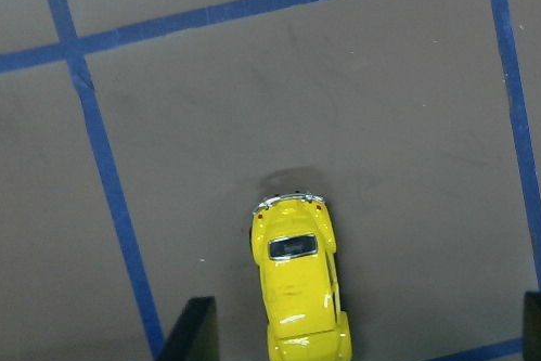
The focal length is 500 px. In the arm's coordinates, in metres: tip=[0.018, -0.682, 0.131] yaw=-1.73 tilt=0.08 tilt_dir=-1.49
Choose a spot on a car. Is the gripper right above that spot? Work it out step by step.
Car: at (292, 234)
Spot straight below the gripper: (333, 199)
Offset right in the image ≈ -0.025 m
Offset up in the image ≈ -0.011 m
Image right, in the arm's axes = (cos(yaw), sin(yaw)) = (cos(-1.73), sin(-1.73)) = (-0.159, -0.987)
Image up, in the arm's axes = (-sin(yaw), cos(yaw)) = (0.987, -0.159)
Move = offset right × image right + offset up × image up = -0.025 × (-0.159, -0.987) + (-0.011) × (0.987, -0.159) = (-0.007, 0.026) m
Target = tip + move = (0.018, -0.682) + (-0.007, 0.026) = (0.011, -0.656) m
Length of the move = √((-0.007)² + 0.026²) = 0.027 m
Lined up (within 0.02 m)? 0.027 ≥ 0.02, so no
